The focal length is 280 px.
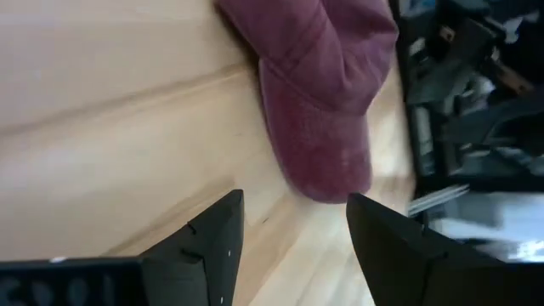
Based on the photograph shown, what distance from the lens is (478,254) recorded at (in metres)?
0.064

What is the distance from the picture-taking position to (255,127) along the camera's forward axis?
192 millimetres

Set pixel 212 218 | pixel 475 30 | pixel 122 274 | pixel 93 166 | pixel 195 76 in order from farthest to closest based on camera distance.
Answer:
1. pixel 475 30
2. pixel 195 76
3. pixel 93 166
4. pixel 212 218
5. pixel 122 274

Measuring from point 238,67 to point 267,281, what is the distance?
0.490 ft

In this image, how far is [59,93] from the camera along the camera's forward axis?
4.01 inches

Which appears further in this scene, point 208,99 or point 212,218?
point 208,99

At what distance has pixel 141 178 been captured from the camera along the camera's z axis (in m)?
0.126

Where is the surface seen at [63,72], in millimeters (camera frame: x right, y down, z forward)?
(-80, -31, 103)

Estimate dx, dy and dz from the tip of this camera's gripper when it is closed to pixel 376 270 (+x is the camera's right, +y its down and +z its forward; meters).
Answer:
(0.021, 0.016, -0.025)

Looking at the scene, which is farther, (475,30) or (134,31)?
(475,30)

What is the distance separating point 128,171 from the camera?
0.121m

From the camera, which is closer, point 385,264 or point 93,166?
point 385,264

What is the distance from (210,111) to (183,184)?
0.147ft

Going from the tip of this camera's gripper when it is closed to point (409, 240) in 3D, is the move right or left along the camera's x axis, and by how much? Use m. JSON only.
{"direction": "right", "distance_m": 0.024}

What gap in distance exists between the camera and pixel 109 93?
0.380 ft

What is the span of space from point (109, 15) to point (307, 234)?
0.206 meters

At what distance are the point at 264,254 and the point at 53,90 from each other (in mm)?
153

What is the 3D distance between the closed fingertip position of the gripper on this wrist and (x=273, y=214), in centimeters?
9.8

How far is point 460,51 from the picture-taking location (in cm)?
21.6

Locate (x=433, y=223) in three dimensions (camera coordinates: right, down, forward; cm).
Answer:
(41.8, 17.9, 71.5)

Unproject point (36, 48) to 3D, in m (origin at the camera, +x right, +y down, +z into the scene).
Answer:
(-0.085, -0.038, 0.097)

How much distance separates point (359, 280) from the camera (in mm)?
339

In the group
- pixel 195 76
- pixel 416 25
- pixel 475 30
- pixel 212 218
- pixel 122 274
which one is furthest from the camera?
pixel 416 25

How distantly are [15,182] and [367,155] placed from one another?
0.224 meters

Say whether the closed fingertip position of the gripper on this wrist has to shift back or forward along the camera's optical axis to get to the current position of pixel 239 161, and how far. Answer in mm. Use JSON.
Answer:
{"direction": "forward", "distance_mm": 68}

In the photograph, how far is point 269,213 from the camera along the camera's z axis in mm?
200

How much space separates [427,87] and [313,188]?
0.120 m
